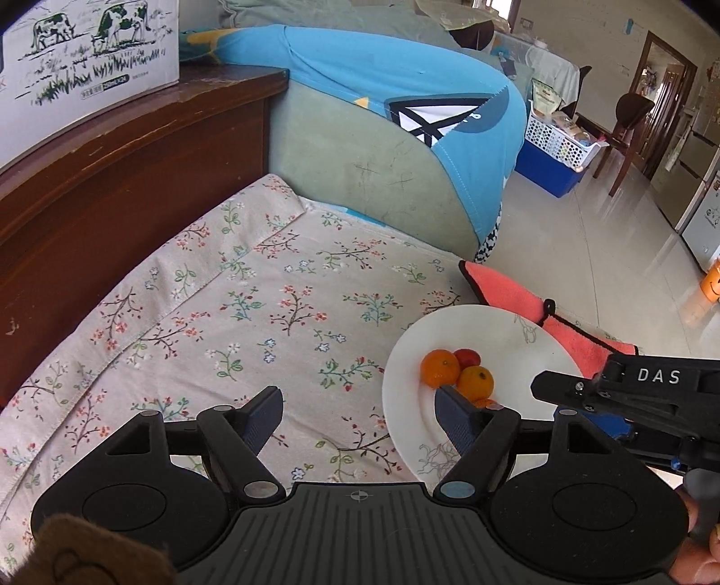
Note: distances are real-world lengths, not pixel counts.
Question: I want to know how far the spot at (x=492, y=282) is from the spot at (x=622, y=285).
Answer: Just about 45.3in.

Question: Report the point-to-point distance between the spot at (x=267, y=374) and the spot at (x=464, y=247).
Answer: It comes to 11.5in.

Question: Distance of the spot at (x=451, y=121) from camera < 7in? Reply YES or NO.
Answer: NO

Question: Quick one: depth of the spot at (x=267, y=374)?
Answer: About 10.2in.

Question: camera to the spot at (x=331, y=82) distance pls
Answer: That's 12.9in.

Question: Tell me how far into the scene the spot at (x=608, y=267) sits, measured from the camera.
Answer: Depth: 43.7in.

Question: Which one is more in the foreground, the spot at (x=492, y=282) or the spot at (x=622, y=285)?
Answer: The spot at (x=492, y=282), it seems.

